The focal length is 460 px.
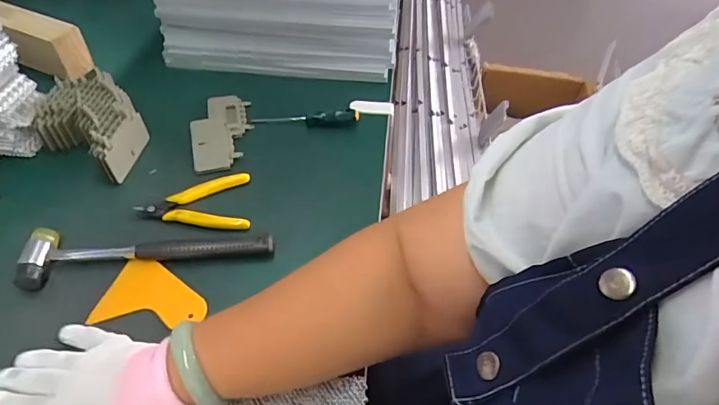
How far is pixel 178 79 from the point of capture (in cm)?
69.8

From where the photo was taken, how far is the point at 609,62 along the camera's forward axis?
1116mm

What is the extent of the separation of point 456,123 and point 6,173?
72.8cm

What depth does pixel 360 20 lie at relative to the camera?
65.0cm

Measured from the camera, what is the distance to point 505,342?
0.242 metres

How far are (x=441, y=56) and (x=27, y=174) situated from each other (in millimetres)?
841

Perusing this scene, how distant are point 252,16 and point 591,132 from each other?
546 millimetres

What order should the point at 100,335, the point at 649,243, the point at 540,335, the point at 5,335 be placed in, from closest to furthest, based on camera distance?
the point at 649,243 < the point at 540,335 < the point at 100,335 < the point at 5,335

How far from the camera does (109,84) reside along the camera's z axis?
583 millimetres

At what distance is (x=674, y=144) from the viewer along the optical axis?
0.640 feet

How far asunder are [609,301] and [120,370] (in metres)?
0.333

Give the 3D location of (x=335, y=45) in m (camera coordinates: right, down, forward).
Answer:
(-0.035, -0.227, 0.674)

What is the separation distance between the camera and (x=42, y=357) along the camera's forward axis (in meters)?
0.385

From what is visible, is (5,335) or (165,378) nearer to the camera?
(165,378)

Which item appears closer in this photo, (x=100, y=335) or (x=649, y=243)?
(x=649, y=243)

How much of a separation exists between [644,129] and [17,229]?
0.561 m

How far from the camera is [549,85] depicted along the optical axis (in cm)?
115.0

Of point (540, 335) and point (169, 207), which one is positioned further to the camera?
point (169, 207)

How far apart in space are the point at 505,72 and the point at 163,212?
2.948ft

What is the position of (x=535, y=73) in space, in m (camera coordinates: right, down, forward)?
(0.429, -0.315, 1.136)

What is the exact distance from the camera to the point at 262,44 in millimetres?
681

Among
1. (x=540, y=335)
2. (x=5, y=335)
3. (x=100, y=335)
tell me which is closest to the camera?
(x=540, y=335)

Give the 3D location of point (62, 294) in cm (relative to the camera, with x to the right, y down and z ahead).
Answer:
(-29.6, 9.1, 46.2)
